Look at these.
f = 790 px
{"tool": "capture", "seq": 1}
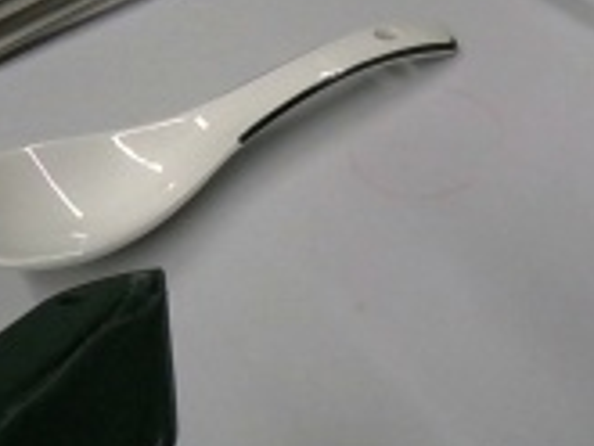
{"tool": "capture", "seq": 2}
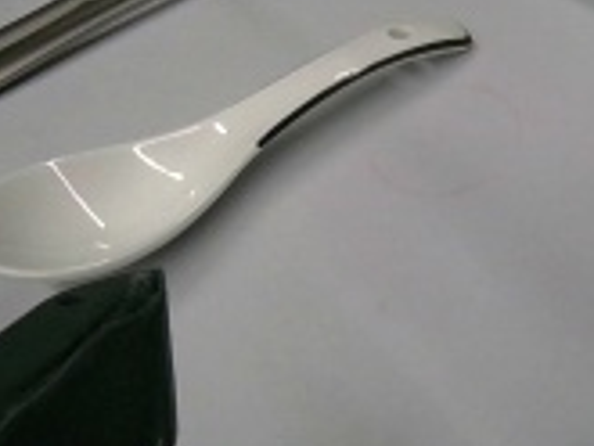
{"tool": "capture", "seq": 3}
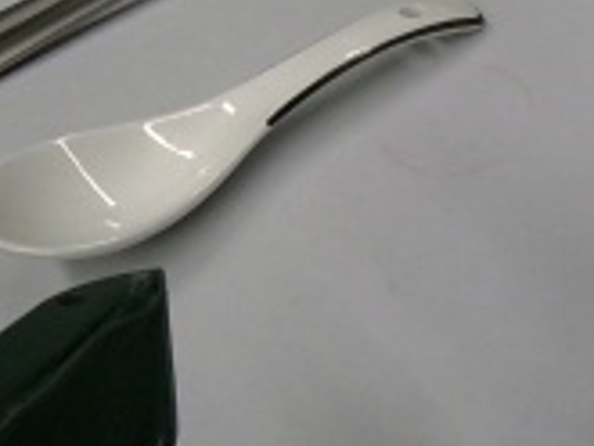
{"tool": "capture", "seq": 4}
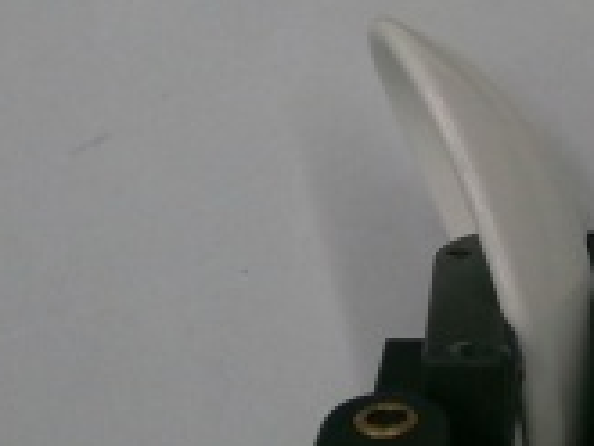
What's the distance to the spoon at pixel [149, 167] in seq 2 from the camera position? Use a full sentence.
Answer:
The spoon at pixel [149, 167] in seq 2 has a depth from the camera of 204 mm.
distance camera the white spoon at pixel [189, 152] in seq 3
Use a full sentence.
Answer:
The white spoon at pixel [189, 152] in seq 3 is at a depth of 200 mm.
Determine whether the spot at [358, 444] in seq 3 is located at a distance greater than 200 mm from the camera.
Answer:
nope
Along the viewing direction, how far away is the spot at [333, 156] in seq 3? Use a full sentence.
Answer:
The spot at [333, 156] in seq 3 sits 197 mm from the camera.
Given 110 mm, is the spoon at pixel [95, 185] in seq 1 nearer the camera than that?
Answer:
nope
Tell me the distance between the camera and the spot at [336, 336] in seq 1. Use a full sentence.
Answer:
The depth of the spot at [336, 336] in seq 1 is 167 mm.
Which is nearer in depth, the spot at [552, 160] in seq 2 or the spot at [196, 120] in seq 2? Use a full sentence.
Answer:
Looking at the spot at [552, 160] in seq 2 and the spot at [196, 120] in seq 2, what sits nearer the lens is the spot at [552, 160] in seq 2.
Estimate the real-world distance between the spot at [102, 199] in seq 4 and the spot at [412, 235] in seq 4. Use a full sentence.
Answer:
A string stretched from the spot at [102, 199] in seq 4 to the spot at [412, 235] in seq 4 would measure 54 mm.
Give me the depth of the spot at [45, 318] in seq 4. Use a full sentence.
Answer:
From the look of it, the spot at [45, 318] in seq 4 is 135 mm from the camera.
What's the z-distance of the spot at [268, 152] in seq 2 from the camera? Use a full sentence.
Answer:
The estimated depth of the spot at [268, 152] in seq 2 from the camera is 211 mm.
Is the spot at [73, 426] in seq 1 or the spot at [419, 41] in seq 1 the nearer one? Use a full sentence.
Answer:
Of the spot at [73, 426] in seq 1 and the spot at [419, 41] in seq 1, the lower depth value goes to the spot at [73, 426] in seq 1.
